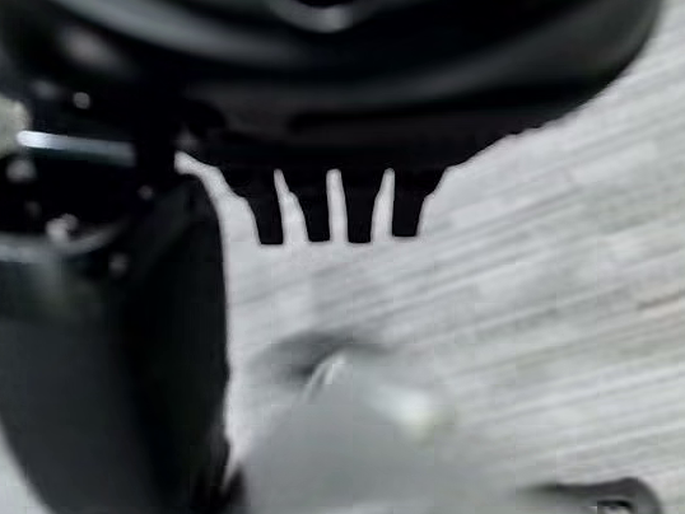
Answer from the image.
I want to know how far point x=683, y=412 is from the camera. About 47.2 centimeters from the camera.
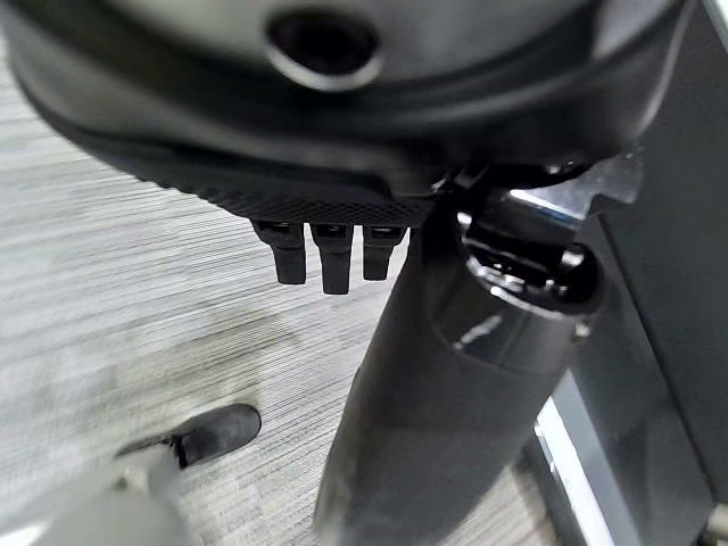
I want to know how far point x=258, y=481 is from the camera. About 56.1 centimeters from the camera.
